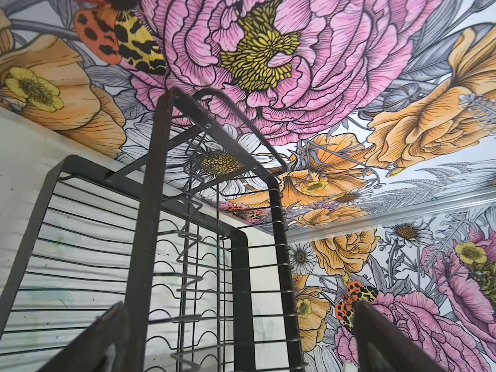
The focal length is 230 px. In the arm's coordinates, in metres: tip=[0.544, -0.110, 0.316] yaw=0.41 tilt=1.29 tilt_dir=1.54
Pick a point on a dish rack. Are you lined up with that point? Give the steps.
Dish rack: pixel (94, 303)
Going straight down, the gripper lands at: (149, 327)
Error right in the picture ≈ 0.091 m, after correcting for the viewing angle (in raw pixels, the point is left of the landing spot)
Error up in the picture ≈ 0.043 m
Picture right, in the arm's axes = (cos(yaw), sin(yaw)) = (cos(0.41), sin(0.41)) = (0.917, 0.399)
Picture up, in the arm's axes = (-sin(yaw), cos(yaw)) = (-0.399, 0.917)
Move = error right × picture right + error up × picture up = 0.091 × (0.917, 0.399) + 0.043 × (-0.399, 0.917) = (0.066, 0.076) m
New position = tip + move = (0.544, -0.110) + (0.066, 0.076) = (0.610, -0.034) m
Length of the move = √(0.066² + 0.076²) = 0.101 m
Lined up (within 0.02 m)? 0.101 ≥ 0.02, so no
